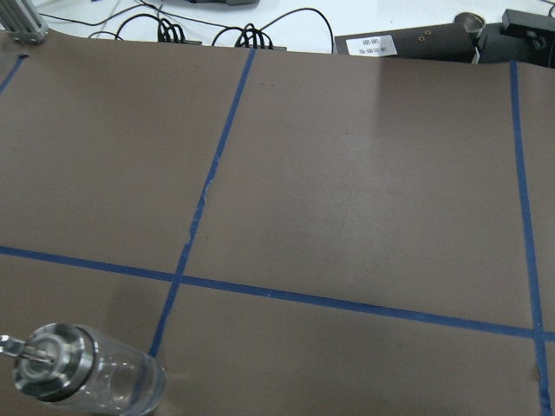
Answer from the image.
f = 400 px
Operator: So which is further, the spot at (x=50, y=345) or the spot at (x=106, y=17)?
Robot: the spot at (x=106, y=17)
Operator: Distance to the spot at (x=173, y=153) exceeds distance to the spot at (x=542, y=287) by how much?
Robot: 11.1 centimetres
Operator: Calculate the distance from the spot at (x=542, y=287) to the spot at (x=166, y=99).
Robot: 50.7 centimetres
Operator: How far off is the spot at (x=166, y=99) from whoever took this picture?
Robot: 55.8 centimetres
